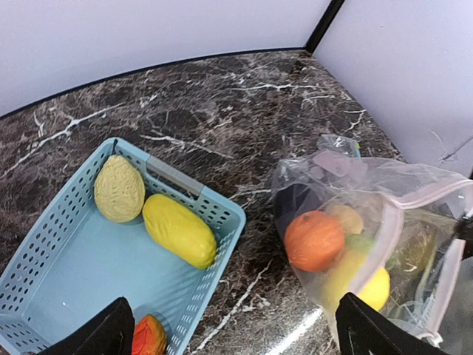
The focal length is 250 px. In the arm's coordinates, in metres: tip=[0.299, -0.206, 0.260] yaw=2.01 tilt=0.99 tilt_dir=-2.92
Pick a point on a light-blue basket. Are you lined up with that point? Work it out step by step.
Light-blue basket: at (79, 260)
Where the gripper would land if it went straight down: (178, 313)
Offset right in the picture ~ -0.142 m
Offset up in the picture ~ 0.055 m
Picture right, in the arm's axes = (cos(yaw), sin(yaw)) = (cos(2.01), sin(2.01)) = (-0.425, 0.905)
Picture up, in the arm's axes = (-sin(yaw), cos(yaw)) = (-0.905, -0.425)
Move = offset right * picture right + offset up * picture up = -0.142 * (-0.425, 0.905) + 0.055 * (-0.905, -0.425) = (0.011, -0.152) m
Target = tip + move = (0.299, -0.206) + (0.011, -0.152) = (0.310, -0.358) m
Distance to move = sqrt(0.011**2 + (-0.152)**2) = 0.152 m
Lined up (within 0.02 m)? 0.152 >= 0.02, so no
